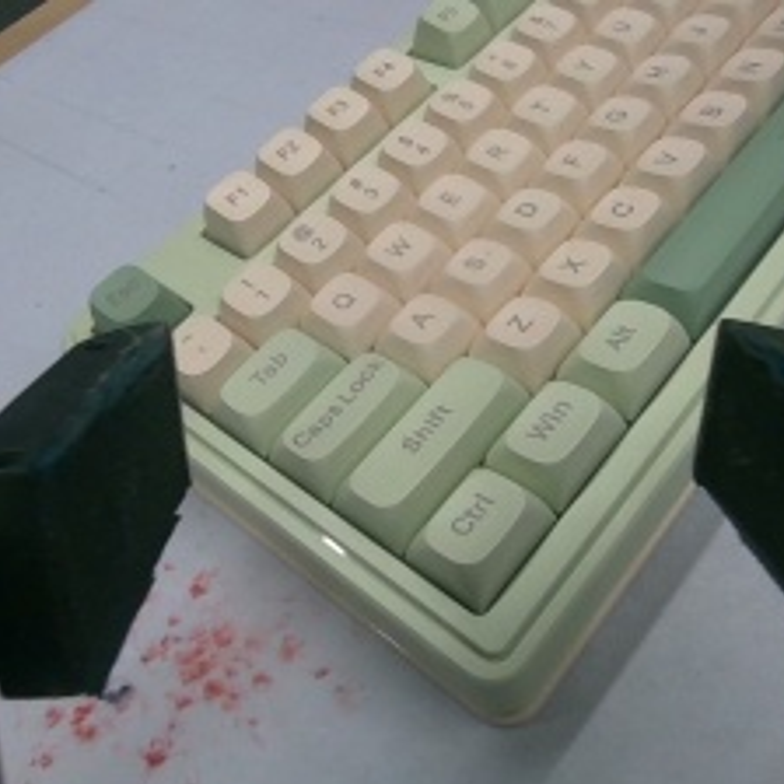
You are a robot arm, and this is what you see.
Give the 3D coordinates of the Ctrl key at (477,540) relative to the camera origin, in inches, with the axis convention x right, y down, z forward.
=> (0.5, 0.8, 5.1)
